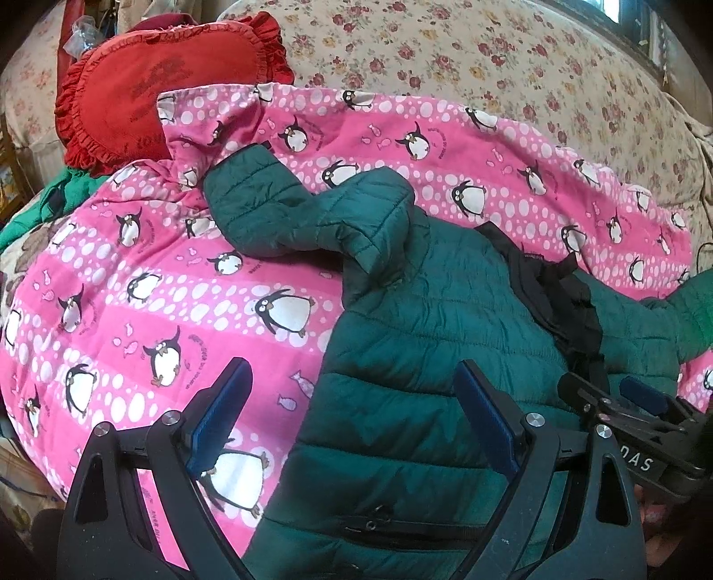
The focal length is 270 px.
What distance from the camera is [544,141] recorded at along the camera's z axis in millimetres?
284

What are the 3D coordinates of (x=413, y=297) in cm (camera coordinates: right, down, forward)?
(5.1, 0.4, 23.0)

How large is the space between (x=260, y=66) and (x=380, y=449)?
0.57 m

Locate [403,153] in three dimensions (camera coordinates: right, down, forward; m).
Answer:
(0.073, -0.200, 0.356)

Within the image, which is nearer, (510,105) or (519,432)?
(519,432)

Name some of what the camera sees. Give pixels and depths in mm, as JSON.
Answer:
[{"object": "pink penguin blanket", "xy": [147, 312], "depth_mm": 228}]

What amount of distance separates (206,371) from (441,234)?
0.29 meters

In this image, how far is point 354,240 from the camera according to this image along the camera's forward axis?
0.18 m

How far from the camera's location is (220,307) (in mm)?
238

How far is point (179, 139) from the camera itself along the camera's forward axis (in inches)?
11.43

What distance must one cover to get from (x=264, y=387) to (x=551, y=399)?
21.6 cm

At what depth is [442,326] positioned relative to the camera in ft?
0.68

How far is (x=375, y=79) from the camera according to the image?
0.35 m

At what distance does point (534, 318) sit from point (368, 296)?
0.17 metres

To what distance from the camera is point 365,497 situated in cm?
12.1

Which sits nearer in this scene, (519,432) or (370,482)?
(519,432)

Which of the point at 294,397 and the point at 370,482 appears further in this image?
the point at 294,397

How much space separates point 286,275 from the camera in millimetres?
273
